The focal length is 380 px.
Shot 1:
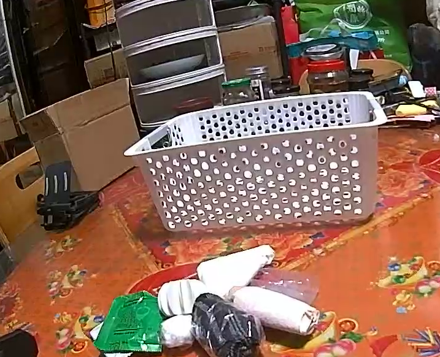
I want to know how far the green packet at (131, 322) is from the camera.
Around 324 mm.

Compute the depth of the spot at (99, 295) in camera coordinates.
Around 405 mm.

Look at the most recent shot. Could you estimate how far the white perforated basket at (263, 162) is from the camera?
Around 402 mm.

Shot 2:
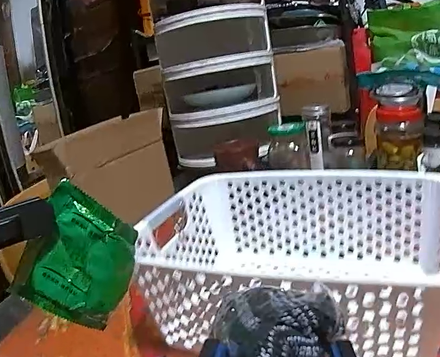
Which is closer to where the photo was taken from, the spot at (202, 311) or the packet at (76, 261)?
The packet at (76, 261).

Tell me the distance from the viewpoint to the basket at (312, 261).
Around 453 mm.

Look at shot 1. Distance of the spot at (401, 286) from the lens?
Around 303 mm.

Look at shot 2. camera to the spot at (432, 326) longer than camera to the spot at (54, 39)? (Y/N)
N.

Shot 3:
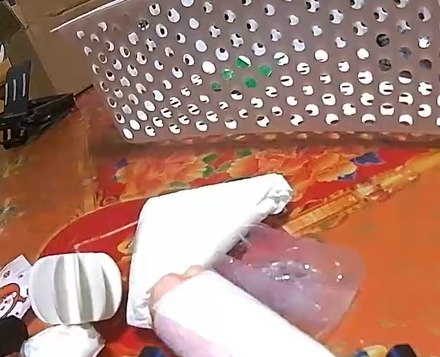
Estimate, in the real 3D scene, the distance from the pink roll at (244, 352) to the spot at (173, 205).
Around 94 mm.

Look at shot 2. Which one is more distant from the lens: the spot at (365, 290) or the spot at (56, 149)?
The spot at (56, 149).

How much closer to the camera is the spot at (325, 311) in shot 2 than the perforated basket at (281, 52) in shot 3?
88 mm.

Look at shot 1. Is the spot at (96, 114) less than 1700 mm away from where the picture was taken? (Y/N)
Y.

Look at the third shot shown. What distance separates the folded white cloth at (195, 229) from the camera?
Around 170 mm.

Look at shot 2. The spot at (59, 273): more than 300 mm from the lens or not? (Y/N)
N.

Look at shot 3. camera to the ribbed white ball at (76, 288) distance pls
Around 140 mm.

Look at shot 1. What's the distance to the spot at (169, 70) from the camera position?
Around 897 mm.

